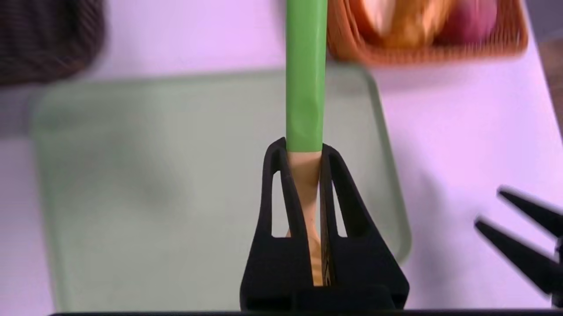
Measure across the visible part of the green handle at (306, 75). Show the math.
Real size ≈ 1.7 cm
Edges: (285, 75), (324, 76)
Apparent size = √((324 - 285)² + (76 - 75)²) = 39 px
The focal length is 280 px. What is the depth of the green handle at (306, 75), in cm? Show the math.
Distance = focal length × real size / apparent size = 280 × 1.7 / 39 = 12.2 cm
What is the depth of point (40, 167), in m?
0.259
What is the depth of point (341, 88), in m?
0.385
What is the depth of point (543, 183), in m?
0.500
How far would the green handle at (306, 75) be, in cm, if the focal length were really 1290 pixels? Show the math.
Distance = focal length × real size / apparent size = 1290 × 1.7 / 39 = 56.2 cm
